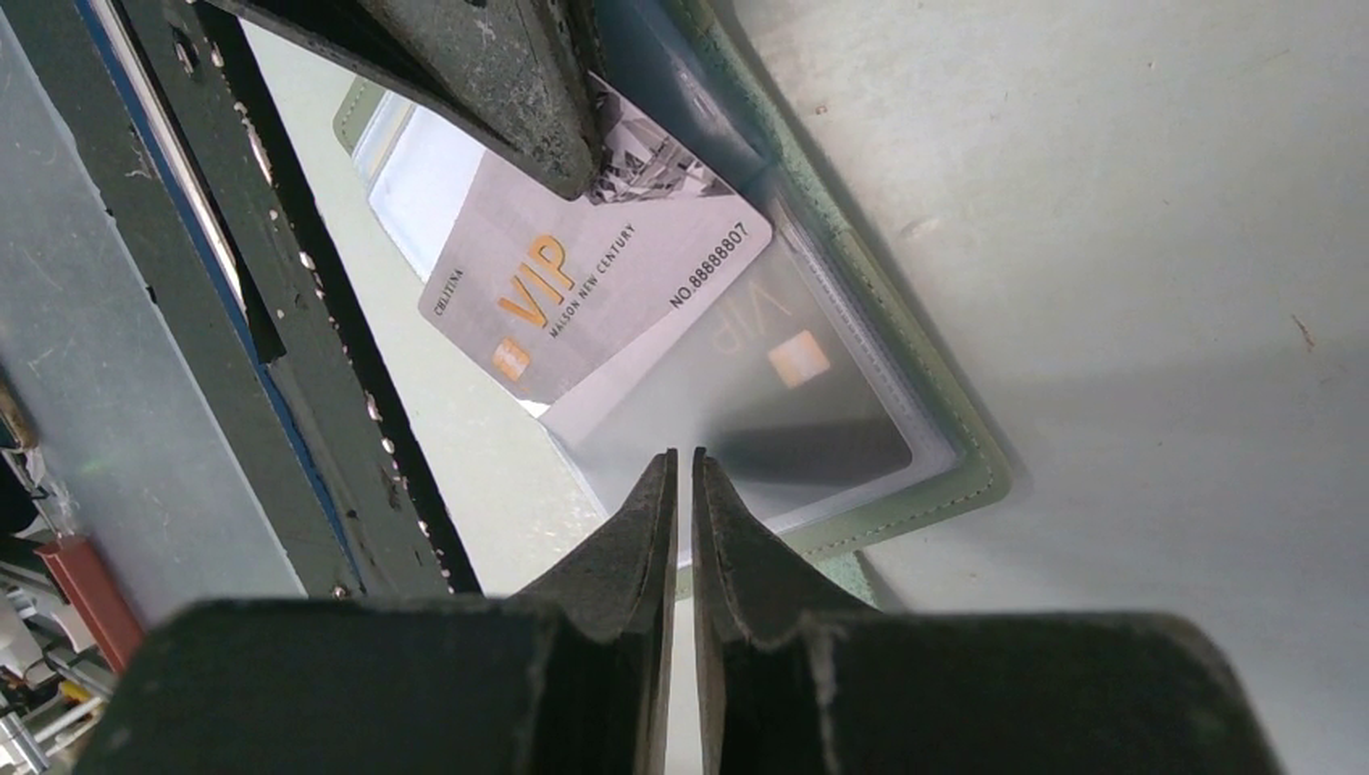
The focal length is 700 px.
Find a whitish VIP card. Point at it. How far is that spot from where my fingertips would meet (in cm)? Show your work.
Where the fingertips would meet: pixel (683, 467), depth ≈ 14.9 cm
Whitish VIP card: pixel (562, 273), depth ≈ 15.0 cm
Ahead = object depth − fingertip depth = 15.0 − 14.9 = 0.1 cm
Right of the fingertips ≈ -2.6 cm
Down from the fingertips ≈ -4.1 cm
Distance = √(ahead² + right² + down²) = √(0.1² + (-2.6)² + (-4.1)²) = 4.9 cm
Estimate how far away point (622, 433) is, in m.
0.168
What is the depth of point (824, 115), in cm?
12.3
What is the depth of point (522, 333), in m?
0.163
